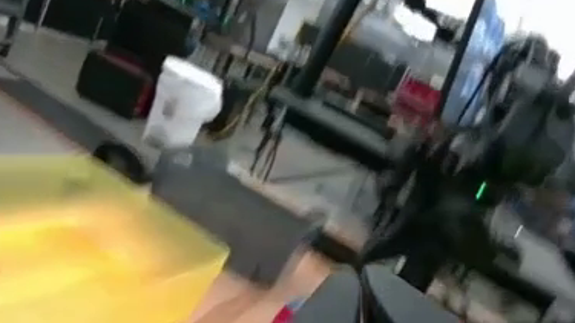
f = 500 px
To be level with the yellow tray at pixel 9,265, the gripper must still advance 24.7 cm.
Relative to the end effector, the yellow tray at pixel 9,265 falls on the left.
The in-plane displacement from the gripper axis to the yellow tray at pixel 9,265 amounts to 25.0 cm left and 12.5 cm down.
